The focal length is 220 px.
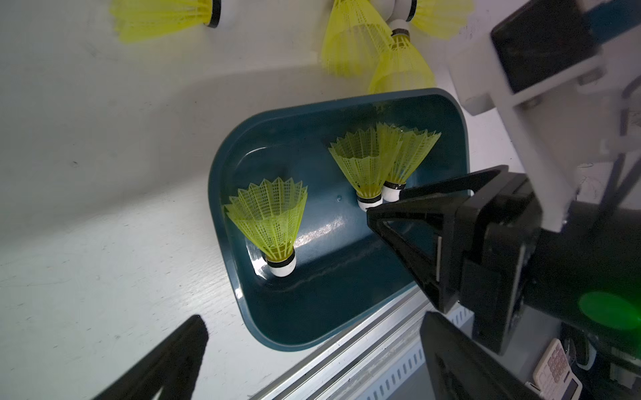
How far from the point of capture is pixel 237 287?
13.9 centimetres

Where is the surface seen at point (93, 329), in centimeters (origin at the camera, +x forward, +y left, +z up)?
(16.4, 16.4, -9.1)

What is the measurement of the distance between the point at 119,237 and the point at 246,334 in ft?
0.43

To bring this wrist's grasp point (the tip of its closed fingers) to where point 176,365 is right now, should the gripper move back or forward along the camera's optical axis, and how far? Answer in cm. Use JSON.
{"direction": "back", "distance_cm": 1.9}

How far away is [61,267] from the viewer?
5.99 inches

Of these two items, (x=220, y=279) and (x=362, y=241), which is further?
(x=362, y=241)

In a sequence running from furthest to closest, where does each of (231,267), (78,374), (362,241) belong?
(362,241), (78,374), (231,267)

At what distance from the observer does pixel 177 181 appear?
17.5 centimetres

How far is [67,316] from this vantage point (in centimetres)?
15.6

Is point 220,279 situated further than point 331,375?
No

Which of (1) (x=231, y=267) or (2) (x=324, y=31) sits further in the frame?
(2) (x=324, y=31)

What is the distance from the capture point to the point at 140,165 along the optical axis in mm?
164

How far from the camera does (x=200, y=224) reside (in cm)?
18.6

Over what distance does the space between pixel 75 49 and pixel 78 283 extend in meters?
0.15

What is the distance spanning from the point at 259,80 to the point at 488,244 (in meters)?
0.19

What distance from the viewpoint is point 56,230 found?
149 millimetres

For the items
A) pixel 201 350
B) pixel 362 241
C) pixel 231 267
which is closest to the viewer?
pixel 201 350

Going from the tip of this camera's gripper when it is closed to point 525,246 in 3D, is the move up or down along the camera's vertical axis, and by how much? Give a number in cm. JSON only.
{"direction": "up", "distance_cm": 3.1}

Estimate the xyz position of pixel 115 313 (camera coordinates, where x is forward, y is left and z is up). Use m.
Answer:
(0.168, 0.151, -0.082)

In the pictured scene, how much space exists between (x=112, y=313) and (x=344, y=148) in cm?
22.4

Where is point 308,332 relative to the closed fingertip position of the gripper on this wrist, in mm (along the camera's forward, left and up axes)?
(80, 6, -49)

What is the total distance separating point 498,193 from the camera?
0.12 m

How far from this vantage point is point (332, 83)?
0.22m

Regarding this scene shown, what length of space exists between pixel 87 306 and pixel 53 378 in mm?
51

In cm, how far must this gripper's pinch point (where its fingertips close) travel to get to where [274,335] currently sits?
8.6

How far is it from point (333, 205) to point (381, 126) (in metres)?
0.09

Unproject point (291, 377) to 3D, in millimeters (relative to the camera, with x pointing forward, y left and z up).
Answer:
(243, 27, -183)
